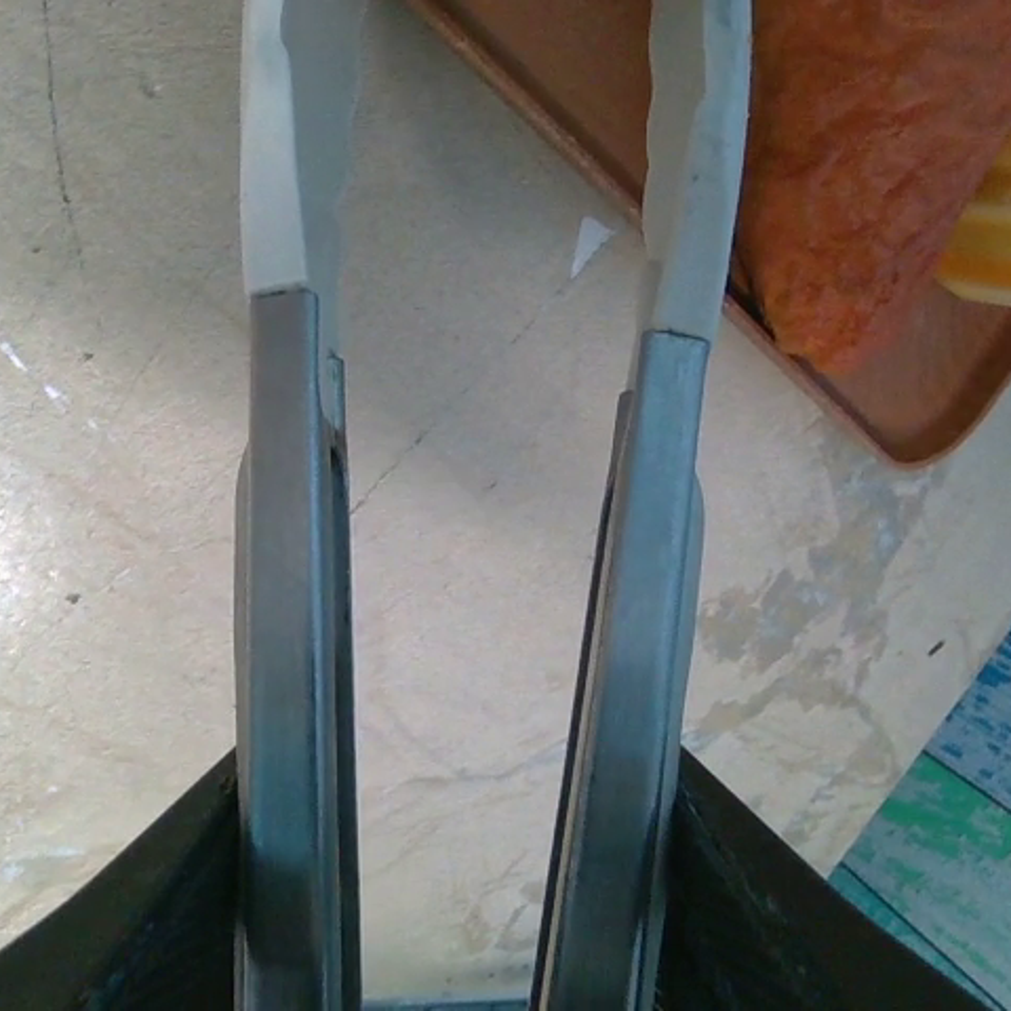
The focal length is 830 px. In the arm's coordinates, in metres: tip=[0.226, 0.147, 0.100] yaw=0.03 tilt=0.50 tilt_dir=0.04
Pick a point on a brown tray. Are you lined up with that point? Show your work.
Brown tray: pixel (563, 62)
Going straight down, the gripper lands at: (457, 782)
Error right in the picture ≈ 0.075 m
Error up in the picture ≈ 0.075 m
Picture right, in the arm's axes = (cos(yaw), sin(yaw)) = (cos(0.03), sin(0.03)) = (1.000, 0.030)
Picture up, in the arm's axes = (-sin(yaw), cos(yaw)) = (-0.030, 1.000)
Move = error right × picture right + error up × picture up = 0.075 × (1.000, 0.030) + 0.075 × (-0.030, 1.000) = (0.073, 0.077) m
Goal = tip + move = (0.226, 0.147) + (0.073, 0.077) = (0.299, 0.224) m
Distance to move = √(0.073² + 0.077²) = 0.106 m
Lined up (within 0.02 m)? 0.106 ≥ 0.02, so no
